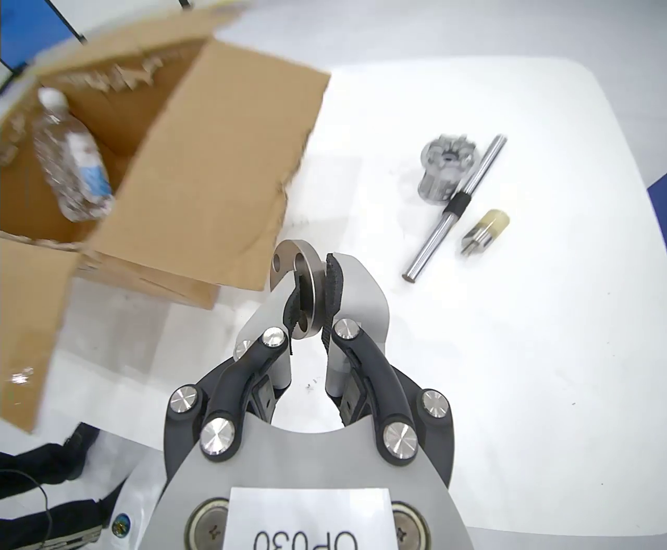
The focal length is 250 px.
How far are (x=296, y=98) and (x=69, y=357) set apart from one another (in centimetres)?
42.3

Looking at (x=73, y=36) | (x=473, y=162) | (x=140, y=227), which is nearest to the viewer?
(x=140, y=227)

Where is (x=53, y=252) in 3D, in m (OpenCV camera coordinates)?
(-0.175, -0.011, 0.160)

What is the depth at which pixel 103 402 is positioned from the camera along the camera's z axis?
0.289 metres

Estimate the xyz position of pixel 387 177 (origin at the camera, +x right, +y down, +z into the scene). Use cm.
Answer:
(9.0, -11.9, 32.4)

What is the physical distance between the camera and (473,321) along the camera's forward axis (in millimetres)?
244

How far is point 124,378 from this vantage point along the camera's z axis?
0.295 m

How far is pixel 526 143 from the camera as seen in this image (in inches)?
11.74

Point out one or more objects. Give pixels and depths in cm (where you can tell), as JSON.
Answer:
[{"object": "metal rod", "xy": [458, 204], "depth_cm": 27.1}, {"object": "cream cap", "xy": [483, 232], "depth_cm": 25.0}, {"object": "toothed metal hub", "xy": [445, 166], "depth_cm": 25.3}, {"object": "bottle", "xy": [73, 160], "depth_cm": 33.2}, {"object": "round metal flange disc", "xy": [303, 282]}]

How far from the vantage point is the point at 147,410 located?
276mm

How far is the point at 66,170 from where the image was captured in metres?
0.332

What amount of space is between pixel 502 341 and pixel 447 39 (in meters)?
1.861

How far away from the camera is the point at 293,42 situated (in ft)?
5.212

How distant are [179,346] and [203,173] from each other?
21.1 cm

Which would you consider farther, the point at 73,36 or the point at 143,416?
the point at 73,36

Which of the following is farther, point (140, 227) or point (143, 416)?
point (143, 416)

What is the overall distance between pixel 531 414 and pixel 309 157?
391mm

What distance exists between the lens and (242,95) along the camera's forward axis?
0.214 meters
